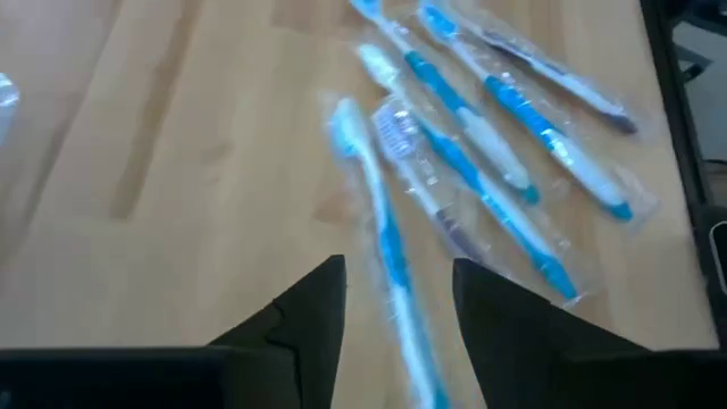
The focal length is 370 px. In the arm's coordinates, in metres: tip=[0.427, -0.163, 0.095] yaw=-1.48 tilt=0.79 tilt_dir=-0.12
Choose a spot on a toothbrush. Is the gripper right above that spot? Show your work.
Toothbrush: pixel (619, 208)
Going straight down, the gripper lands at: (343, 320)
Gap right in the image: about 0.204 m
Gap up in the image: about 0.082 m
Image right, in the arm's axes = (cos(yaw), sin(yaw)) = (cos(-1.48), sin(-1.48)) = (0.091, -0.996)
Image up, in the arm's axes = (-sin(yaw), cos(yaw)) = (0.996, 0.091)
Move = gap right * image right + gap up * image up = 0.204 * (0.091, -0.996) + 0.082 * (0.996, 0.091) = (0.100, -0.196) m
Goal = tip + move = (0.427, -0.163) + (0.100, -0.196) = (0.527, -0.359) m
Length of the move = sqrt(0.100^2 + (-0.196)^2) = 0.220 m
Lined up (within 0.02 m)? 0.220 >= 0.02, so no
